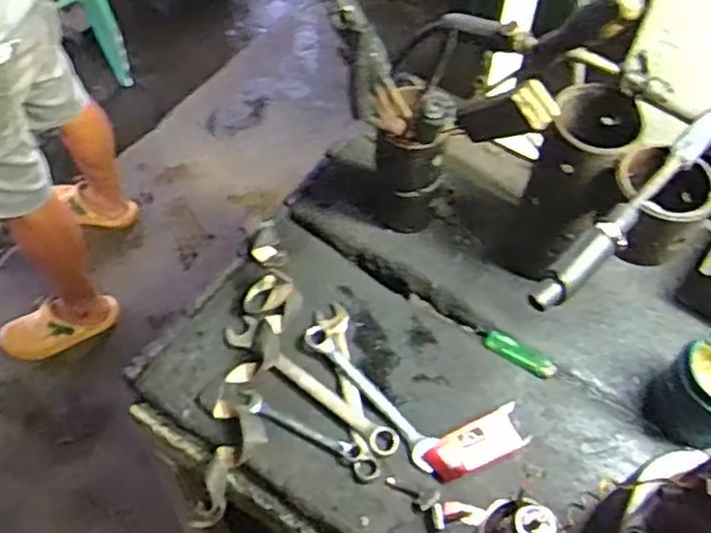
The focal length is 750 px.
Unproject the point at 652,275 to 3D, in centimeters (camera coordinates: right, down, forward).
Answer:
(36.0, 1.1, 90.2)

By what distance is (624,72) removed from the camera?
0.711m

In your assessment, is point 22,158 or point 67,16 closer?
point 22,158

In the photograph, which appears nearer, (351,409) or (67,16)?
(351,409)

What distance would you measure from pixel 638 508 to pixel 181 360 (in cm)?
48.8

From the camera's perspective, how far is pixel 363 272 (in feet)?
2.997

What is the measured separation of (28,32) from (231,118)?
3.351ft

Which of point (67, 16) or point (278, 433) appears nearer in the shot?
point (278, 433)

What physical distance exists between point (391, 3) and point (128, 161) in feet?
3.888

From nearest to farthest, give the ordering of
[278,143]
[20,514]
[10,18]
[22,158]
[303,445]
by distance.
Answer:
[303,445]
[10,18]
[22,158]
[20,514]
[278,143]

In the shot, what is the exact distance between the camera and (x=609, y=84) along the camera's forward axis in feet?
2.388

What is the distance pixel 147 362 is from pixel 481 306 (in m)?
0.388

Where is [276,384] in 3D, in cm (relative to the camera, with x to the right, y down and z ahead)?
(-8.7, 12.9, 82.1)

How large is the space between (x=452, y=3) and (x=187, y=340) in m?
2.037

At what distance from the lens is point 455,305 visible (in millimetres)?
890

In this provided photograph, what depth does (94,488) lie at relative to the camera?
1697 millimetres

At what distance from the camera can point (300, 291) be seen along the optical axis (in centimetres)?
87.8

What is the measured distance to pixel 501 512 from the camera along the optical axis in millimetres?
648

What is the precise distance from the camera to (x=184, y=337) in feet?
2.782

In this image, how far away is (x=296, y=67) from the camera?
7.636ft

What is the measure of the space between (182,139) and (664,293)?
1.694m

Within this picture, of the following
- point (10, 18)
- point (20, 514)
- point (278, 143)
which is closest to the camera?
point (10, 18)

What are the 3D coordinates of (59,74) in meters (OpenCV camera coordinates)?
(-0.595, -0.385, 1.501)
